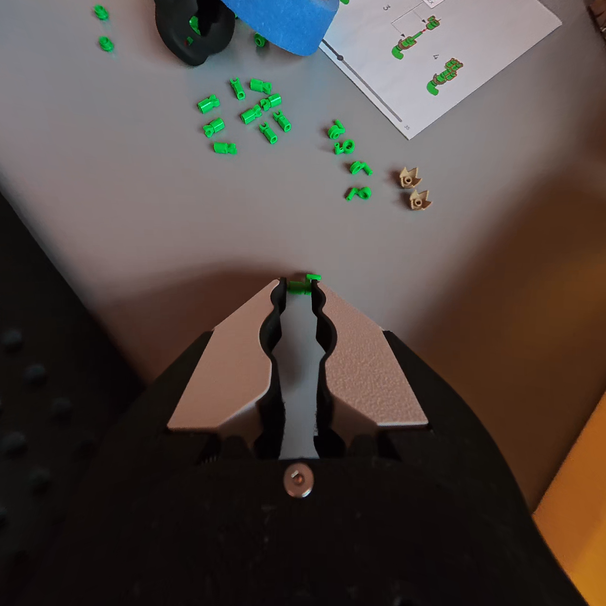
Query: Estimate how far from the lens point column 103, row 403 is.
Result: Roughly 128 mm.
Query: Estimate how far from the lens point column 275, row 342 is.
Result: Roughly 109 mm.
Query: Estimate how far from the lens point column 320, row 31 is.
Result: Roughly 163 mm.
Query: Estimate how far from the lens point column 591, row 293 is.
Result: Roughly 171 mm.
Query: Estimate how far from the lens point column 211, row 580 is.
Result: Roughly 39 mm.
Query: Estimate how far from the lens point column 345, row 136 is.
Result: Roughly 179 mm.
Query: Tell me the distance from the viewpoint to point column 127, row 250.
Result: Point column 127, row 250 sits about 158 mm away.
